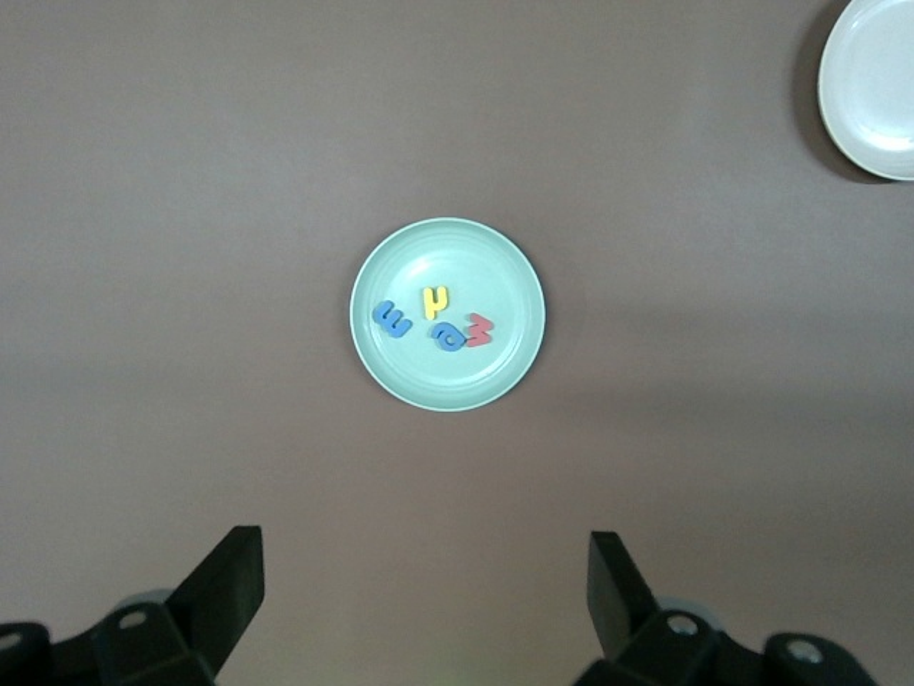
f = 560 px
Prompt: how far forward must the claw go to be level with the matte round mint-green plate at (436, 356)
Measure in centimetres.
Response: 43.5 centimetres

Prompt: Is the gripper lined up with the matte round mint-green plate at (436, 356) to within 1.1 centimetres? (Y/N)
Response: N

